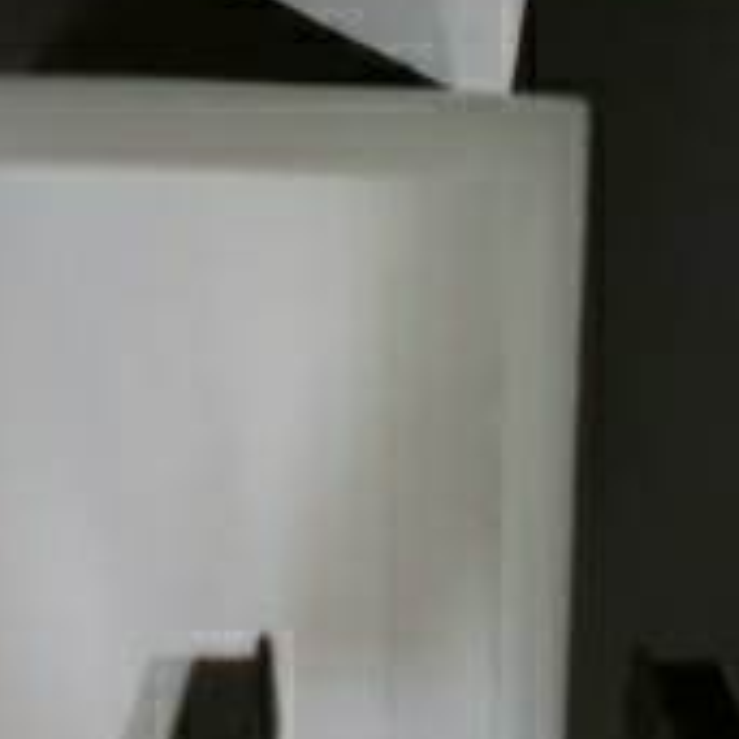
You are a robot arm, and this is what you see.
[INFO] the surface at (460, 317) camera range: 18.9 centimeters
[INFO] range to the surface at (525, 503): 19.4 centimeters
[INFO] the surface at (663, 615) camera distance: 19.6 centimeters
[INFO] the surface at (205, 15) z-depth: 18.2 centimeters
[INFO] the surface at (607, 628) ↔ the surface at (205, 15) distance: 14.8 centimeters
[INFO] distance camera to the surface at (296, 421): 19.3 centimeters
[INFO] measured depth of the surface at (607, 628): 19.7 centimeters
